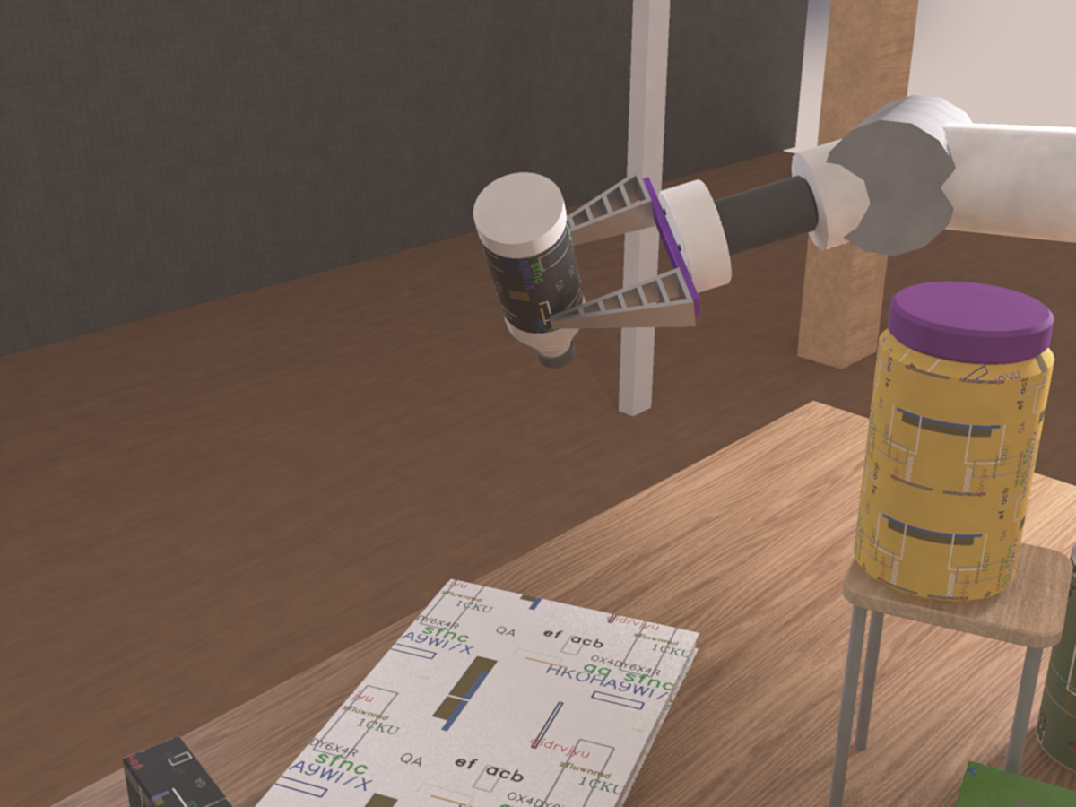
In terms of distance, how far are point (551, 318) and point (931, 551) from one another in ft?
1.27

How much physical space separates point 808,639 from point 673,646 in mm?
92

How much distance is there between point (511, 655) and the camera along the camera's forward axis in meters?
0.77

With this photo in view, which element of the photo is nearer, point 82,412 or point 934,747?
point 934,747

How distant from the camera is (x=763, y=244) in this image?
0.92 meters

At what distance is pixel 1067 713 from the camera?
686mm

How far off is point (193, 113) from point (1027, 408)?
3419 millimetres

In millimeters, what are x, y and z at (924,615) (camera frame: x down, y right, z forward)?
(96, 175, 588)

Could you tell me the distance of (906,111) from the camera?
89.5cm

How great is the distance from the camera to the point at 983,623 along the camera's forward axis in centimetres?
57.7

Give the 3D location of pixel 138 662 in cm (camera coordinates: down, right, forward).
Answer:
(43.8, -67.7, 220.4)

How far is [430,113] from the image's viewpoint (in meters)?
4.26

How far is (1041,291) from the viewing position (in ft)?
13.16

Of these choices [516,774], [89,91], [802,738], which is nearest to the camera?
[516,774]

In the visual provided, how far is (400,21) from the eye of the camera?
4.07 metres

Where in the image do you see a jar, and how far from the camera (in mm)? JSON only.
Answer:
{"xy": [953, 440], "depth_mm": 552}

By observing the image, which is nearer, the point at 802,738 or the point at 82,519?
the point at 802,738

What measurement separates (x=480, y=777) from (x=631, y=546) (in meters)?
0.28
